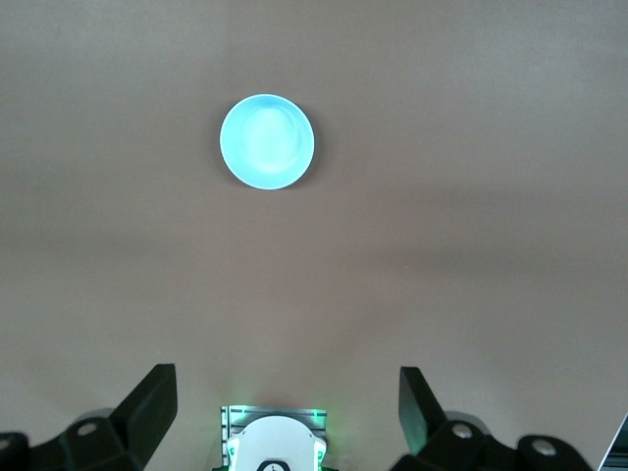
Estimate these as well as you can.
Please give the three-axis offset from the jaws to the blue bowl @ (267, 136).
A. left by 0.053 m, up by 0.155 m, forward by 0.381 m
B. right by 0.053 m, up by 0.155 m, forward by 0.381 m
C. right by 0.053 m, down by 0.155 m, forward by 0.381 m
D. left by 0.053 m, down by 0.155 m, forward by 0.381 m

A.

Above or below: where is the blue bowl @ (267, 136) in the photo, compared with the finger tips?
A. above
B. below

A.

